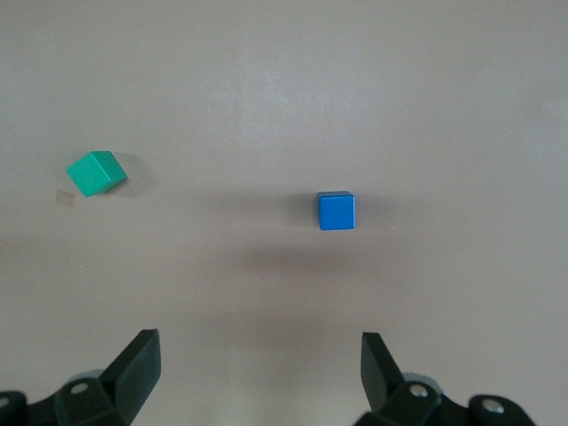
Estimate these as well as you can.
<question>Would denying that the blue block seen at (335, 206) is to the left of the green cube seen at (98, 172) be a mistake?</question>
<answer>no</answer>
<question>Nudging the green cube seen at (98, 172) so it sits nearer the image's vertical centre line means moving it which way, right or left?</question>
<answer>right</answer>
